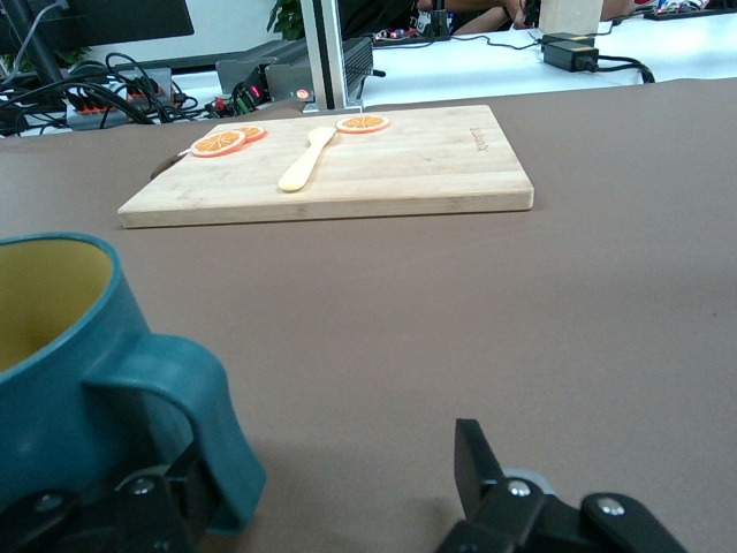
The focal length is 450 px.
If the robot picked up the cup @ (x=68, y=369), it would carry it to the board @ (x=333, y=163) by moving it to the right in the frame.
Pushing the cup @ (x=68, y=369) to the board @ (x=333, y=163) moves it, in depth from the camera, farther
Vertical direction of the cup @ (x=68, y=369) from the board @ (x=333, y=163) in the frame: down
